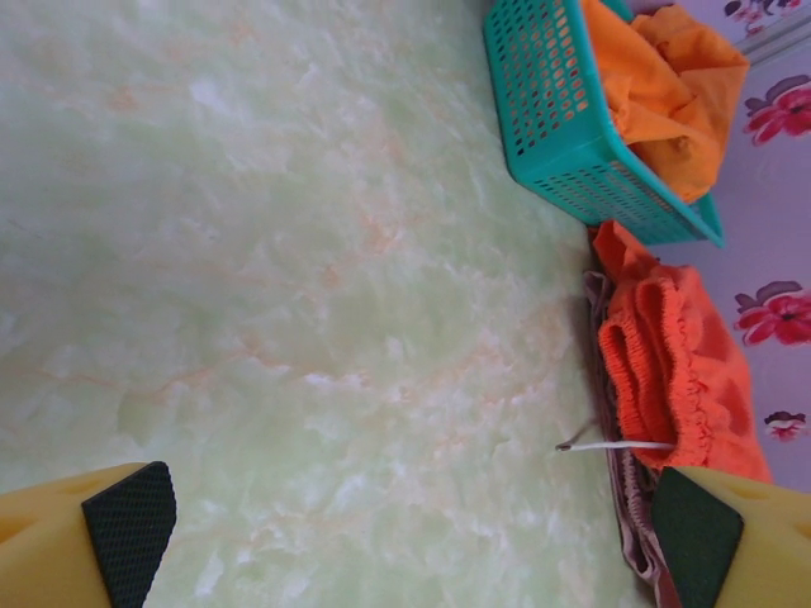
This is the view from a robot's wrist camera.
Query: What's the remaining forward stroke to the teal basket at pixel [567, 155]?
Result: 34.9 cm
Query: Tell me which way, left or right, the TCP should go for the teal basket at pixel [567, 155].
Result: Right
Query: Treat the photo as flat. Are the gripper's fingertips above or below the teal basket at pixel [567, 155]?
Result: Below
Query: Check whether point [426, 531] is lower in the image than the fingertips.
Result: Yes
